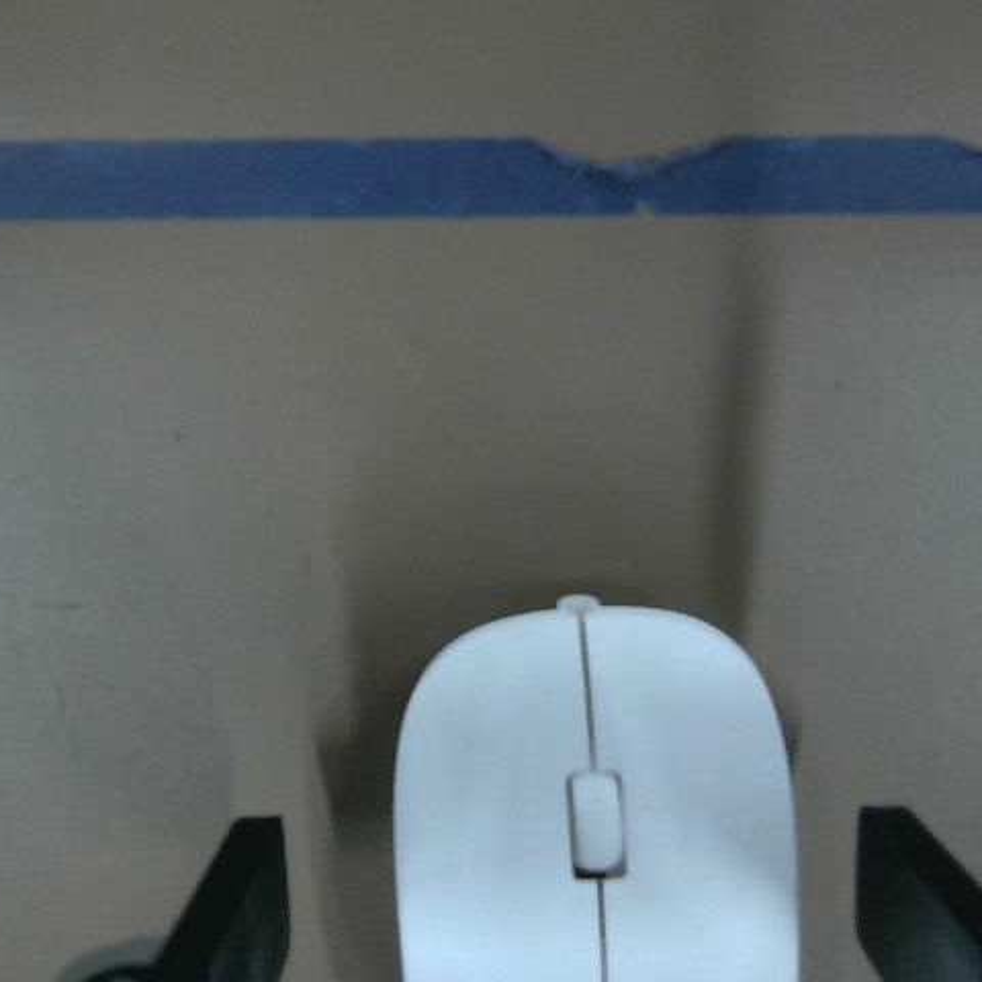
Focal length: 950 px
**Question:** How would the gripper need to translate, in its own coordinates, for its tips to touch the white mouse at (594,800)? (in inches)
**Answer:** right by 0.1 in / up by 0.7 in / back by 1.1 in

